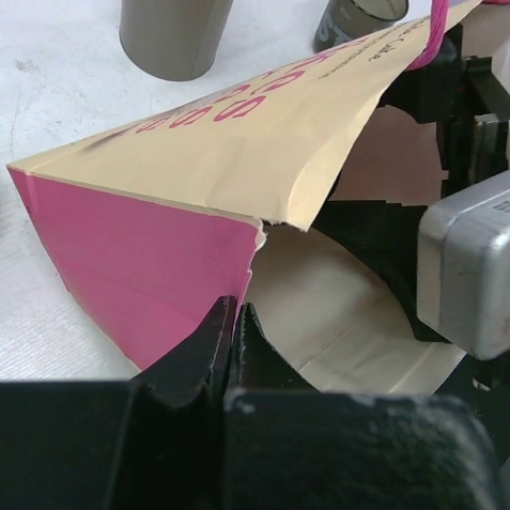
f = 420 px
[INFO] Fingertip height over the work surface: 230 mm.
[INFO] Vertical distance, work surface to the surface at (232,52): 0 mm.
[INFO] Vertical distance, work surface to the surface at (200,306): 223 mm.
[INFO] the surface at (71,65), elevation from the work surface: 0 mm.
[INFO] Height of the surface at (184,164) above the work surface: 248 mm.
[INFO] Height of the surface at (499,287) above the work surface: 297 mm.
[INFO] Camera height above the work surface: 371 mm.
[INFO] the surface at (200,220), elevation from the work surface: 256 mm.
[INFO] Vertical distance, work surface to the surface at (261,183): 276 mm.
